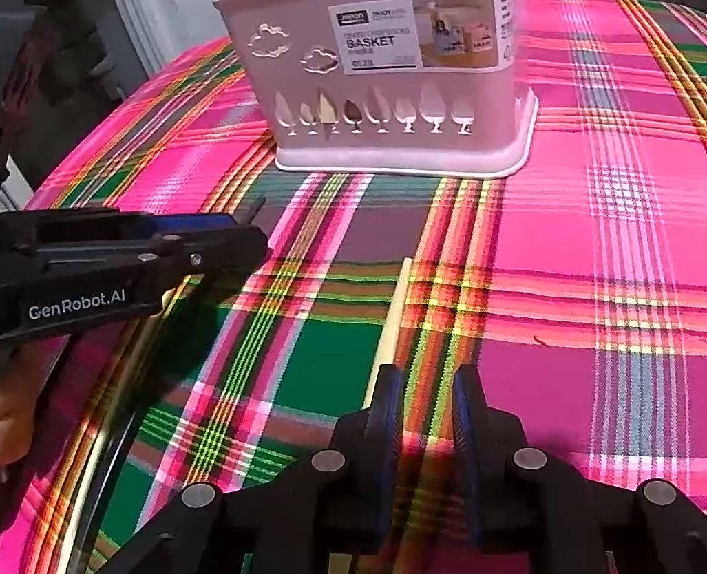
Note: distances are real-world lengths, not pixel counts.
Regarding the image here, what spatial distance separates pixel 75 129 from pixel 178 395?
125.24 inches

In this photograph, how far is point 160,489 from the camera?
137 mm

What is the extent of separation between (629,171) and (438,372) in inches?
5.28

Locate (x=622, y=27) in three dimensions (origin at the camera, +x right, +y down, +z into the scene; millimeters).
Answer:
(242, -247, 281)

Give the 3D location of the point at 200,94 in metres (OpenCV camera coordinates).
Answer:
(-0.172, -0.201, 0.402)

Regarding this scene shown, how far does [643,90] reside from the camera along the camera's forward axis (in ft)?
0.671

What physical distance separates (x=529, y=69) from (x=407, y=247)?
0.619ft

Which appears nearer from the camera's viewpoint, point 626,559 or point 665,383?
point 626,559

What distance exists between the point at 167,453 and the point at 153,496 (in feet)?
0.062

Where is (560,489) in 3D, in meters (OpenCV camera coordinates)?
(0.036, 0.037, 0.063)

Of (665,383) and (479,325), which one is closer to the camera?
(665,383)

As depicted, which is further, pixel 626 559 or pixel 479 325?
pixel 479 325

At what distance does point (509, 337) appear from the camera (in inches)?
5.30

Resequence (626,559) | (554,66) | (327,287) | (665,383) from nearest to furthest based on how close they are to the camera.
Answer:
(626,559)
(665,383)
(327,287)
(554,66)

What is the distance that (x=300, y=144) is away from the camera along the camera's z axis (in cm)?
22.8

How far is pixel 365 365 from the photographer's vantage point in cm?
14.6

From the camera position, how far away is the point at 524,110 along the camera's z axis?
0.656 ft

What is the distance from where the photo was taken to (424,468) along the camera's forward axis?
11.7cm

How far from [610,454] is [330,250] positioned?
0.453ft

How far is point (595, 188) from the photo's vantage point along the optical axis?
0.163 meters

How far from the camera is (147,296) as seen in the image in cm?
12.2

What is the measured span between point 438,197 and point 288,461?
129 millimetres

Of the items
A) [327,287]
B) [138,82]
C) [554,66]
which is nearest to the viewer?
[327,287]
